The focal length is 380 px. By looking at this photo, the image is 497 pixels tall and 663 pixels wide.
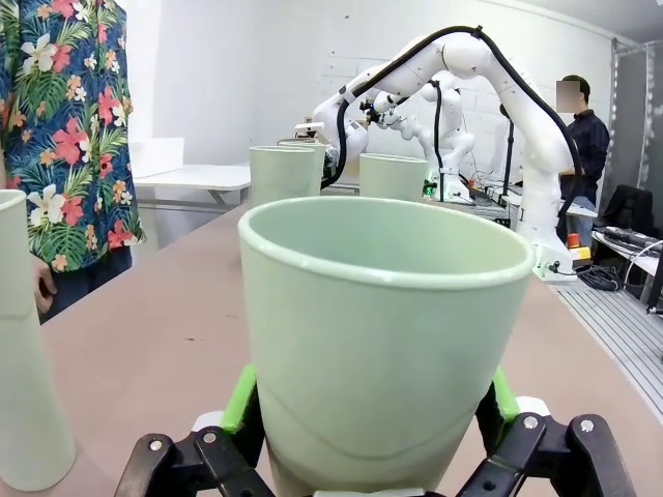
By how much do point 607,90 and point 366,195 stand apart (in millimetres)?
4023

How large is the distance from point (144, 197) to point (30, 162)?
1.035m

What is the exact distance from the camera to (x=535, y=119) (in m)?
0.773

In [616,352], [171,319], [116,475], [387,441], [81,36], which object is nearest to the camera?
[387,441]

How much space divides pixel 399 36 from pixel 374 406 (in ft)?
12.530

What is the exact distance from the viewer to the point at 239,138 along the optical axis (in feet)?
10.303

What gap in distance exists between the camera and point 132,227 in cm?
74.8

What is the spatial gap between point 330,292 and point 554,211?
99.8 centimetres

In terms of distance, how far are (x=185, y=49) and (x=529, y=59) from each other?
10.071ft

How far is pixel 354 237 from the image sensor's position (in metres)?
0.129

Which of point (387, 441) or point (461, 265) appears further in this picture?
point (461, 265)

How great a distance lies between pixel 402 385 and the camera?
73 mm

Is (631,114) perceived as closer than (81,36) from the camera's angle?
No

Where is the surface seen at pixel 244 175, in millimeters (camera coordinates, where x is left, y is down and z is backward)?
(344, -309, -1425)

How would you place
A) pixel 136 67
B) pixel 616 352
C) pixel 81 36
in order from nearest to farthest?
1. pixel 81 36
2. pixel 616 352
3. pixel 136 67

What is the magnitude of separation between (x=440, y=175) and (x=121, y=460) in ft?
6.955

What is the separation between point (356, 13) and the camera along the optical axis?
3.161m

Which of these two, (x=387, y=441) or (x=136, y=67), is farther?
(x=136, y=67)

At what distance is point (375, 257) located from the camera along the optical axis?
0.130 metres

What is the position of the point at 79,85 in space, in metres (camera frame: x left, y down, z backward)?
(0.476, -0.317, -0.542)

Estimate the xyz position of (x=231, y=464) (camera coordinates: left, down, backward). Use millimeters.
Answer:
(25, 51, -80)

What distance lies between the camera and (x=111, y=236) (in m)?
0.701

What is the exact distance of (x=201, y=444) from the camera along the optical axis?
87mm
